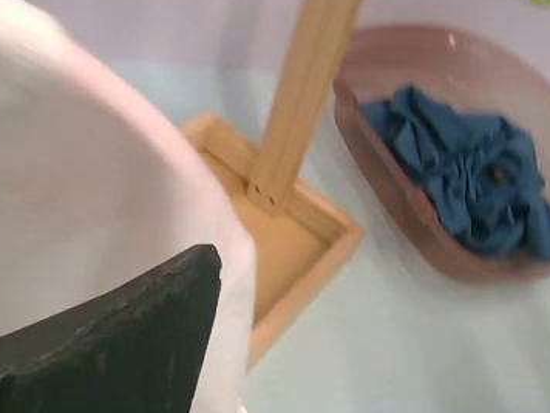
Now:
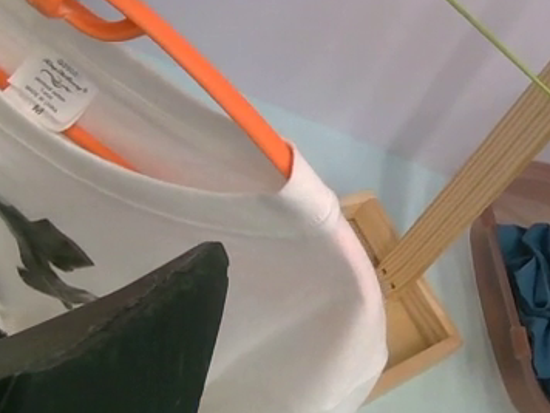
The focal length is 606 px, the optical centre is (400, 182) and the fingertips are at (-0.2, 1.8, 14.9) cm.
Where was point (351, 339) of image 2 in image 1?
[185, 234]
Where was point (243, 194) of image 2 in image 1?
out of view
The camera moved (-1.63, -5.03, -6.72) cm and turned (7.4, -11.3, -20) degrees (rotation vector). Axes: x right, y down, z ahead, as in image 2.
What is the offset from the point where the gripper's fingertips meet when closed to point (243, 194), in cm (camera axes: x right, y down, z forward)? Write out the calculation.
In image 1: out of view, so can't triangulate
Depth by eye ≈ 24.0 cm
Right of the camera = (x − centre x) × depth / focal length = (243 − 400) × 24.0 / 606 = -6.2 cm
Down from the camera = (y − centre y) × depth / focal length = (194 − 182) × 24.0 / 606 = 0.5 cm
Offset = (right, down, depth) − fingertips = (-6.2, 0.5, 24.0) − (-0.2, 1.8, 14.9) = (-6.0, -1.3, 9.1) cm
Between the fingers? no
